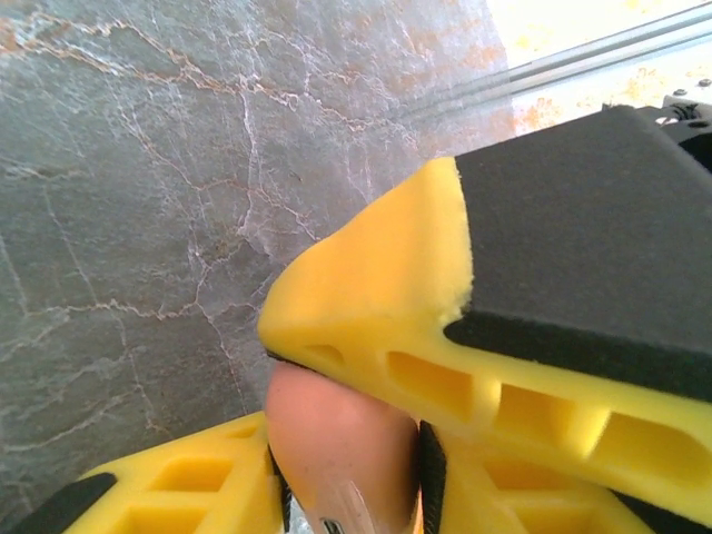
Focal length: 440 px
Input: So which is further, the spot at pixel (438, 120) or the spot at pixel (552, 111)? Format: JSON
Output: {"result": "spot at pixel (552, 111)"}
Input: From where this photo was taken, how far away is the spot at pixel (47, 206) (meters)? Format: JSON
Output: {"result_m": 0.073}
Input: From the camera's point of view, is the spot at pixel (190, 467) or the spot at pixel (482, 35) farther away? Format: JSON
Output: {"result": "spot at pixel (482, 35)"}
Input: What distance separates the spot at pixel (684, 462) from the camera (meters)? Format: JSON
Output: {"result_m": 0.047}
